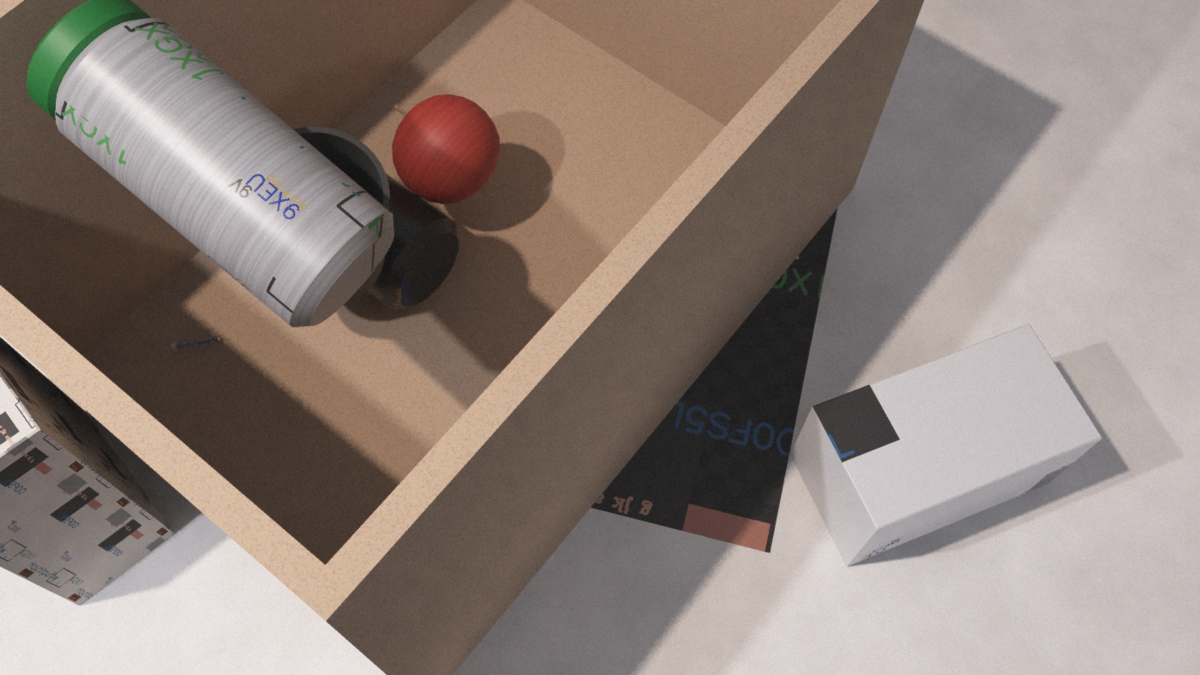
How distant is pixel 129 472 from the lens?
1.961ft

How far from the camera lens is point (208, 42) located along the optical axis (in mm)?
566

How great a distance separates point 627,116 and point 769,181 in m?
0.233

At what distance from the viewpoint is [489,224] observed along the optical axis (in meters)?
0.669

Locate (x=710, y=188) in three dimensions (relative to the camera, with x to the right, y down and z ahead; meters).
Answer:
(0.043, -0.058, 0.422)

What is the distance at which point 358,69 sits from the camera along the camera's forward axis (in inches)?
26.96

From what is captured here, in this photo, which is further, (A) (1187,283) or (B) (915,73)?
(B) (915,73)

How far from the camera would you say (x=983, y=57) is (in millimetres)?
730

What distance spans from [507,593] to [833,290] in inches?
10.46

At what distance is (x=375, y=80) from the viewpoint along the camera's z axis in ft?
2.319

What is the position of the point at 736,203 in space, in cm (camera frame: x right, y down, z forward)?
(5.9, -5.8, 46.7)

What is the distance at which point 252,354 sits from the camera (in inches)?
24.82

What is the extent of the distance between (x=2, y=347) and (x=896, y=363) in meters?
0.470

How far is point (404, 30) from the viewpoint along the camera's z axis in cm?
70.0

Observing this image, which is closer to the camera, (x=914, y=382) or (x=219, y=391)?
(x=914, y=382)

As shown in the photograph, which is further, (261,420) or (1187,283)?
(1187,283)

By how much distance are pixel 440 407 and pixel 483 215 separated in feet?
0.425

